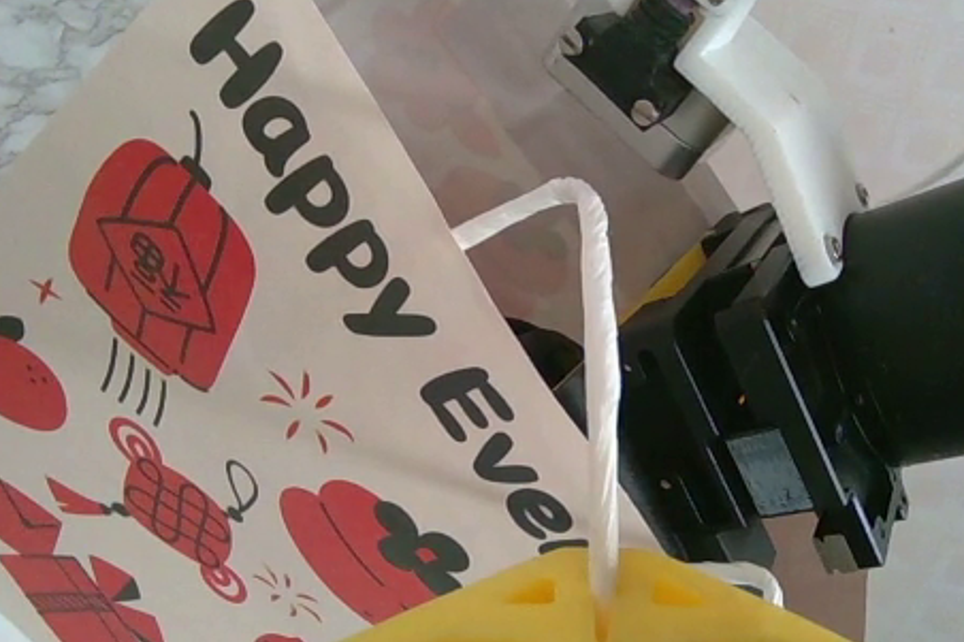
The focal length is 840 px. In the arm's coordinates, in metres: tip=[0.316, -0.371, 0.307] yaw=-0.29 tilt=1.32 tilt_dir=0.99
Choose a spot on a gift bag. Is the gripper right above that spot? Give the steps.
Gift bag: pixel (237, 419)
Going straight down, the gripper lands: below the picture
Gap right in the picture ≈ -0.004 m
Gap up in the picture ≈ 0.069 m
Picture right, in the arm's axes = (cos(yaw), sin(yaw)) = (cos(-0.29), sin(-0.29)) = (0.958, -0.286)
Picture up, in the arm's axes = (-sin(yaw), cos(yaw)) = (0.286, 0.958)
Move = gap right · picture right + gap up · picture up = -0.004 · (0.958, -0.286) + 0.069 · (0.286, 0.958) = (0.016, 0.067) m
Target = tip + move = (0.316, -0.371) + (0.016, 0.067) = (0.332, -0.304) m
Distance to move = √(0.016² + 0.067²) = 0.069 m
Lined up (within 0.02 m)? 0.069 ≥ 0.02, so no
